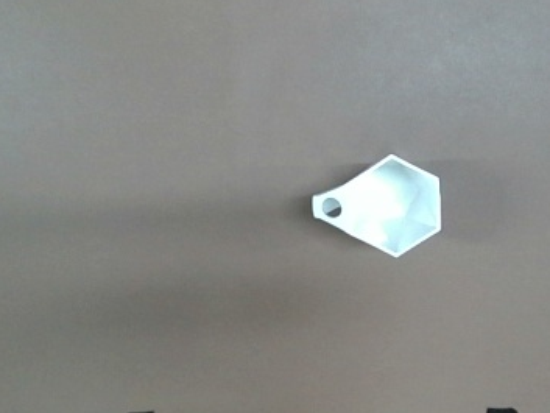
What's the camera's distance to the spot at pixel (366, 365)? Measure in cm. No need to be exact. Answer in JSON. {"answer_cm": 62}
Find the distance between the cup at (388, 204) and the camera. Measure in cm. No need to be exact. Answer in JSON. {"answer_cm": 55}
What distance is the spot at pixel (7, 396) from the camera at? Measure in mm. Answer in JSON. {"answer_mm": 689}
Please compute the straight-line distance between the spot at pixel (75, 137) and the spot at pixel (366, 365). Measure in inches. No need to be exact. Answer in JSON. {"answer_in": 15}
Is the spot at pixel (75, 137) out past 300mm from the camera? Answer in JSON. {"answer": true}
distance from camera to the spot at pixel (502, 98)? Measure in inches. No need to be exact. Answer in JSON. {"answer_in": 22}
